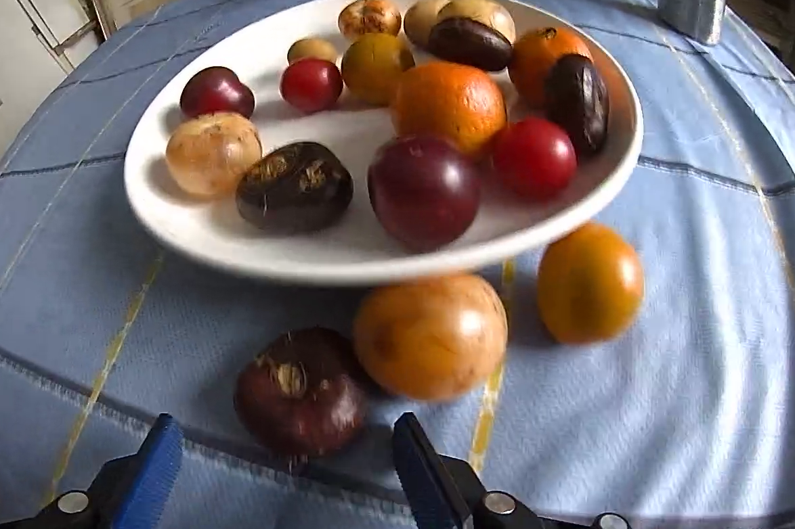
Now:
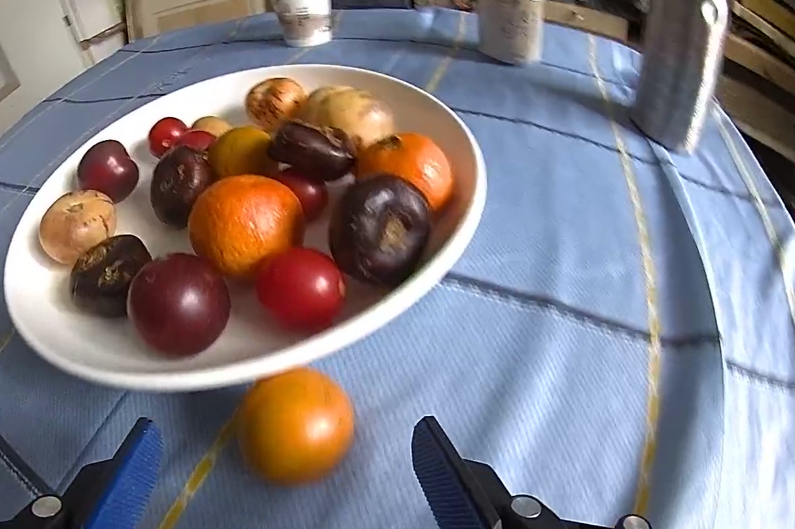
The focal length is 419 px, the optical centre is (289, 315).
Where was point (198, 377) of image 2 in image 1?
[526, 239]
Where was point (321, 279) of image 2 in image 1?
[561, 145]
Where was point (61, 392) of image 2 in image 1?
[257, 341]
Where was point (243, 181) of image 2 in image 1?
[445, 65]
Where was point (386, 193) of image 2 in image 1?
[586, 67]
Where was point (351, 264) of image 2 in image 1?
[578, 131]
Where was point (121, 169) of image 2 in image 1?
[236, 94]
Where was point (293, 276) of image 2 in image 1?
[538, 144]
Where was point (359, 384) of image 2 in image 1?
hidden
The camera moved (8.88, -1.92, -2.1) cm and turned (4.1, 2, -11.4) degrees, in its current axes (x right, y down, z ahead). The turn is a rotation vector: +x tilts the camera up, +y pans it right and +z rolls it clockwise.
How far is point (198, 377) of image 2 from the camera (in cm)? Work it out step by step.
In image 1: (526, 239)
Lens distortion: too large to triangulate
Estimated depth ≈ 12.1 cm
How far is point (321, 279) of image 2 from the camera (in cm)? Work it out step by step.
In image 1: (561, 145)
Lens distortion: too large to triangulate
Estimated depth ≈ 14.0 cm
